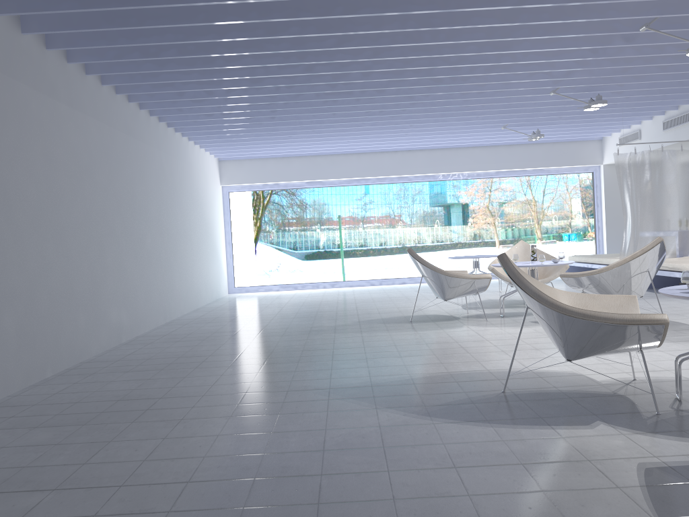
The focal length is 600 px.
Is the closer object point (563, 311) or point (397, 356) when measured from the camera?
point (563, 311)

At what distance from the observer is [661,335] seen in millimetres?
2681

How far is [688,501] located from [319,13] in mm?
3641

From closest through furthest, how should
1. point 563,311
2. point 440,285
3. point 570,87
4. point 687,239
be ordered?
1. point 563,311
2. point 440,285
3. point 570,87
4. point 687,239

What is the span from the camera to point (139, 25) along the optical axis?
4.21 m

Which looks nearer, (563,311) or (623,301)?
(563,311)

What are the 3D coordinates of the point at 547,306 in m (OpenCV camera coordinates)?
(0.96, 0.23, 2.83)

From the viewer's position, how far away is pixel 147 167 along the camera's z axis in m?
6.80

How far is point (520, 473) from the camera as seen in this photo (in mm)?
2144

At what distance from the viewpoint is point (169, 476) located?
230 cm

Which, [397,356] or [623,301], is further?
[397,356]

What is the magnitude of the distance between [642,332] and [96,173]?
182 inches

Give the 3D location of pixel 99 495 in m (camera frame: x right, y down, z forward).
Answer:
(-0.88, 0.86, 2.15)

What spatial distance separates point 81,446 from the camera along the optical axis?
2.72m

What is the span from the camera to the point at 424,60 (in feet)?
18.4

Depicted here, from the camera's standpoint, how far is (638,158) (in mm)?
8113

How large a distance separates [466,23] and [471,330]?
259cm

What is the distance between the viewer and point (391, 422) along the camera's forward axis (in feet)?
9.26

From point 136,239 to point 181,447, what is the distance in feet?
13.5

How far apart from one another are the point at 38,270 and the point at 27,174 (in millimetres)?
683

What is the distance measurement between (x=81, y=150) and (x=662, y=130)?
26.1ft

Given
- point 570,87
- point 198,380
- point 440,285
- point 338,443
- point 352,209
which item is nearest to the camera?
point 338,443

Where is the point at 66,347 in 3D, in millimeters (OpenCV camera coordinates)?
(-2155, 687, 4633)
